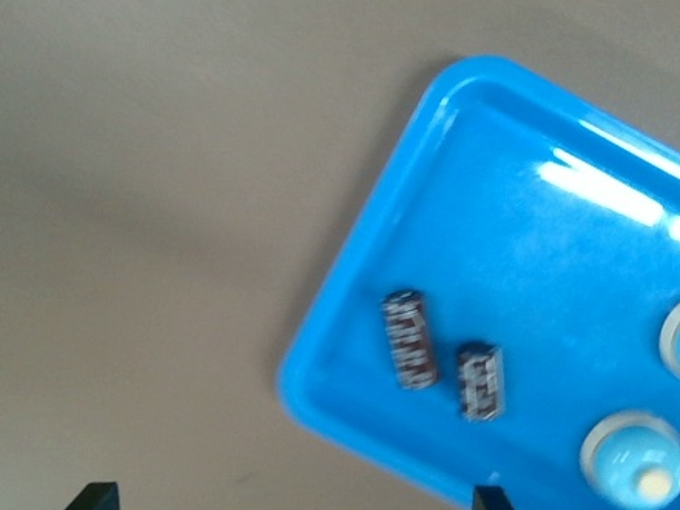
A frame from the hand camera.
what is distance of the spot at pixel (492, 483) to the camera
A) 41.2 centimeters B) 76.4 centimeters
A)
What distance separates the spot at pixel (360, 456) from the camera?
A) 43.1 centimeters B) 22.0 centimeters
A)
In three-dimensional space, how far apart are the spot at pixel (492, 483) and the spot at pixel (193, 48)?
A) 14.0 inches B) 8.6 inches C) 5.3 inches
A)
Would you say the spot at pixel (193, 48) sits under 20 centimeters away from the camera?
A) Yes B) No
B)
